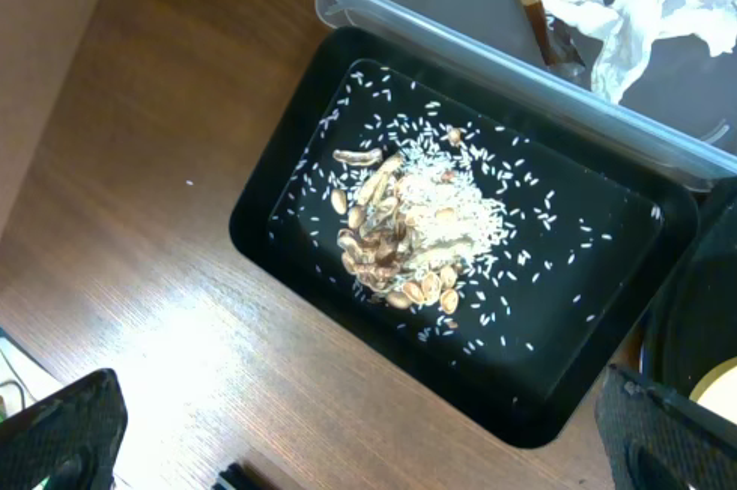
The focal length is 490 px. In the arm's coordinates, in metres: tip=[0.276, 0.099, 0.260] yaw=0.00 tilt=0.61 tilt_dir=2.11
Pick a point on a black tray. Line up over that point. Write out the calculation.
Black tray: pixel (516, 384)
Spot straight below the gripper: (490, 289)
Error right in the image ≈ 0.018 m
Error up in the image ≈ -0.066 m
Image right, in the arm's axes = (cos(yaw), sin(yaw)) = (cos(0.00), sin(0.00)) = (1.000, 0.000)
Image up, in the arm's axes = (-sin(yaw), cos(yaw)) = (0.000, 1.000)
Move = error right × image right + error up × image up = 0.018 × (1.000, 0.000) + (-0.066) × (0.000, 1.000) = (0.018, -0.066) m
Goal = tip + move = (0.276, 0.099) + (0.018, -0.066) = (0.294, 0.033) m
Distance to move = √(0.018² + (-0.066)²) = 0.068 m
Lined up before moving (within 0.02 m)? 0.068 ≥ 0.02, so no
